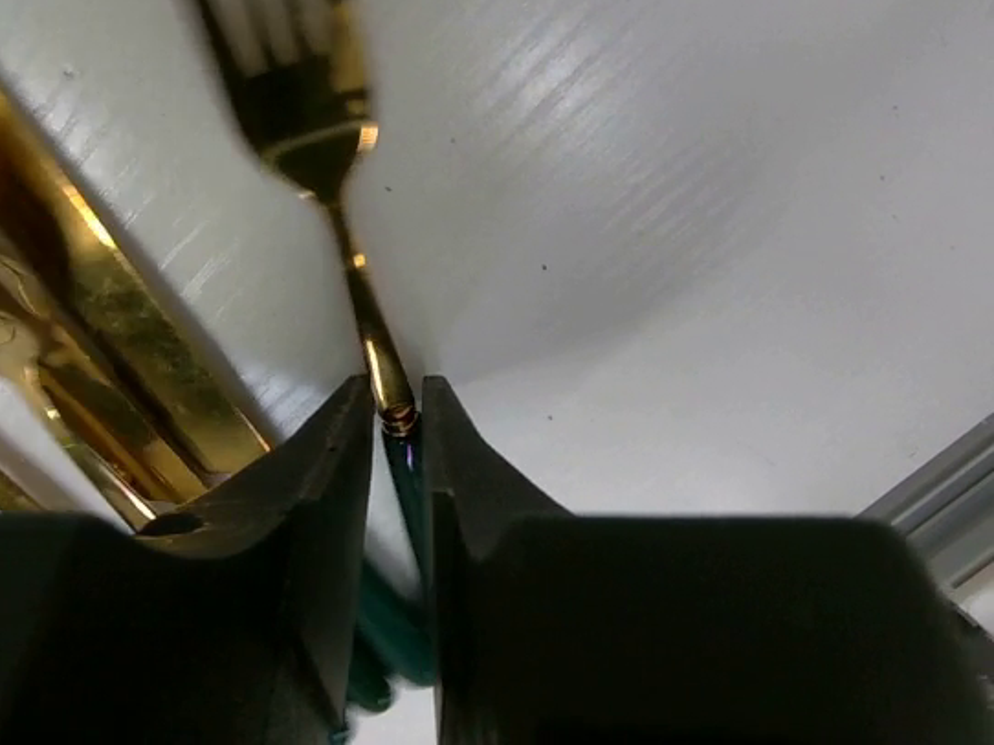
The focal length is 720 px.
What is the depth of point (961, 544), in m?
0.238
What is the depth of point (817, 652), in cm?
3.0
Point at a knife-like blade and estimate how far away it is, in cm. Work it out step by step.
Position in the image: (0, 153)
Opposite edges: (9, 236), (76, 184)
Size in pixels = √((76 − 9)² + (236 − 184)²) = 85 px
Physical size ≈ 1.3 cm
Distance = focal length × physical size / size in pixels = 720 × 1.3 / 85 = 11.0 cm
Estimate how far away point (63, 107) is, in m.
0.108
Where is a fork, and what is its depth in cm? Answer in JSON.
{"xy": [299, 92], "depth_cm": 11.5}
